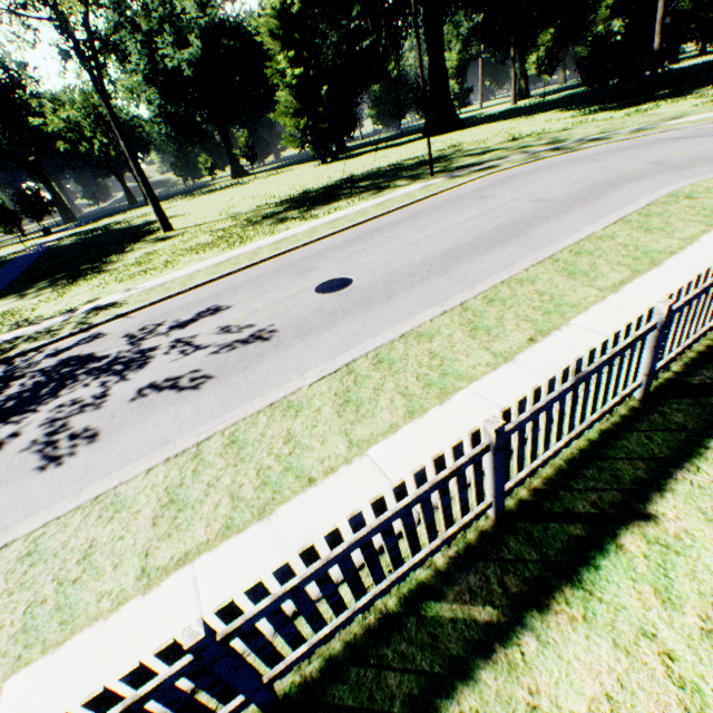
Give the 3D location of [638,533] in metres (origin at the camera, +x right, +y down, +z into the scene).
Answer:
(2.52, 1.58, 3.18)

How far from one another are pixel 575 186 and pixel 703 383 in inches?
427

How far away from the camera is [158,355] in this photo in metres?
8.73

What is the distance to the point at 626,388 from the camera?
4188mm

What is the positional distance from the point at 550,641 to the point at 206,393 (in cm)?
613

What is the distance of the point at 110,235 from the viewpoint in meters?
35.2

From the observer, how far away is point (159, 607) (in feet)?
11.5

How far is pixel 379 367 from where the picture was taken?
6027mm

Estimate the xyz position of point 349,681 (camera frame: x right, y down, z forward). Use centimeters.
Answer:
(-6, 254, 279)

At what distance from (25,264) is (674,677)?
44.0 m

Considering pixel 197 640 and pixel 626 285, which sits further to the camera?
pixel 626 285

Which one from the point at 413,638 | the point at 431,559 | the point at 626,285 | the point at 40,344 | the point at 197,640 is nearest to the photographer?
the point at 197,640

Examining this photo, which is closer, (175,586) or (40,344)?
(175,586)

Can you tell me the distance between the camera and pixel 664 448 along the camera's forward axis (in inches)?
149

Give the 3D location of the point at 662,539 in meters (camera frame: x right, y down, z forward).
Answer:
(2.66, 1.59, 3.10)

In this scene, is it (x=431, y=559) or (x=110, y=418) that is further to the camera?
(x=110, y=418)

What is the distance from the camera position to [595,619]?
2.76 metres

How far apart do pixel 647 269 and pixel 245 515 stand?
7.98m

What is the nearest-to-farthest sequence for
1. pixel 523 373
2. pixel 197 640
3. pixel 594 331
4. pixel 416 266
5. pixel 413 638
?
pixel 197 640
pixel 413 638
pixel 523 373
pixel 594 331
pixel 416 266

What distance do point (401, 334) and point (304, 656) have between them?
16.3 ft

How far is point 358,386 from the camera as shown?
5.73 metres

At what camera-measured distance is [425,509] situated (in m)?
2.97

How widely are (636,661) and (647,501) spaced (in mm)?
1396
